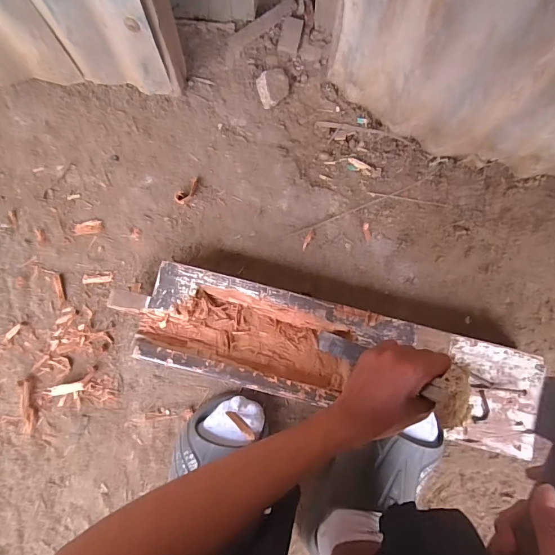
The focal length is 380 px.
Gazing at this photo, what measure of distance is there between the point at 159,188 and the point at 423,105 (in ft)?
1.32

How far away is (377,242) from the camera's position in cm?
58.4

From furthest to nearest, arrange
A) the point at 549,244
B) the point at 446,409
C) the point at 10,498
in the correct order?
the point at 549,244 > the point at 10,498 > the point at 446,409

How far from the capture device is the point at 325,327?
0.52m

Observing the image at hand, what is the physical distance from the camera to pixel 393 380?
39.7 cm

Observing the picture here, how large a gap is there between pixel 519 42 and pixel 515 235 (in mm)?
305

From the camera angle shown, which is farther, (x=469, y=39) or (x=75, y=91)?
(x=75, y=91)

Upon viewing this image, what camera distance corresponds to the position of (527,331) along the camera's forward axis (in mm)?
578

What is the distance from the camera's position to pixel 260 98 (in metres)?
0.59

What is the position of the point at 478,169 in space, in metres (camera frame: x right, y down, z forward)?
(0.318, -0.172, 0.606)

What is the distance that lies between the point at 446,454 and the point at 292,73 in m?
0.63

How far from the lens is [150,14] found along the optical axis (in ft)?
1.40

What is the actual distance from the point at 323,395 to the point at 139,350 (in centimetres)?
24.7

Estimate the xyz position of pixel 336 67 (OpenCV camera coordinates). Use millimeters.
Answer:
(88, -313, 571)

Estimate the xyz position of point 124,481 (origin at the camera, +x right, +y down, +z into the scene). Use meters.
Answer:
(-0.217, 0.289, 0.542)

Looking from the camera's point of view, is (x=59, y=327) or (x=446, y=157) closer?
(x=59, y=327)

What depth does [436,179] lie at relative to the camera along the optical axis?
1.999ft

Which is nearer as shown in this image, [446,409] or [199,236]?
[446,409]

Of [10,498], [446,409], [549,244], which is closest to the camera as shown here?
[446,409]

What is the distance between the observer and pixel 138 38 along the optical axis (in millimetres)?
459

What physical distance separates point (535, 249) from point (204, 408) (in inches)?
21.76

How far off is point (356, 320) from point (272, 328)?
114mm

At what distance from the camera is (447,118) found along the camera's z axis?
1.723 feet
